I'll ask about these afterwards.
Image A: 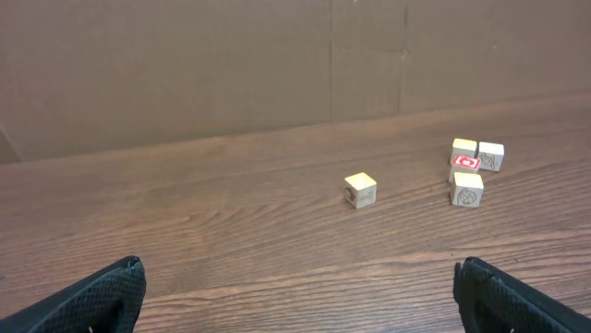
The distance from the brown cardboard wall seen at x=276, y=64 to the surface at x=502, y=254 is 46.2 centimetres.
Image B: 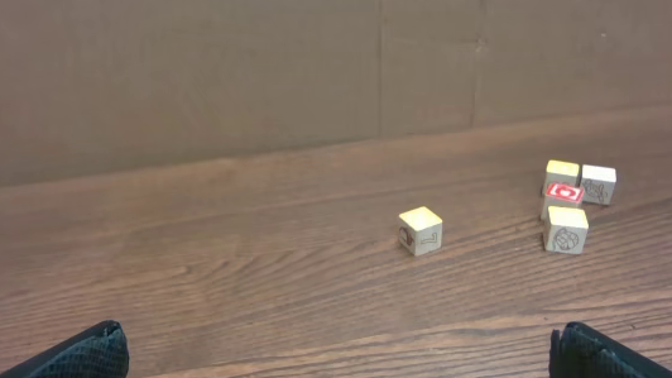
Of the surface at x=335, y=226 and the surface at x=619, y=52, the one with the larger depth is the surface at x=619, y=52.
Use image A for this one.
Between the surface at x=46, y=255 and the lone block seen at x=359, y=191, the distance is 38.0 centimetres.
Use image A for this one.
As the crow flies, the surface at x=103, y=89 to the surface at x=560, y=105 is 91.1 centimetres.
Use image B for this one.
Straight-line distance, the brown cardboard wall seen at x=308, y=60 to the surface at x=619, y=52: 47.2 centimetres.
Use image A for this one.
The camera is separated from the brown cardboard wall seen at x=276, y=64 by 56.9 centimetres.
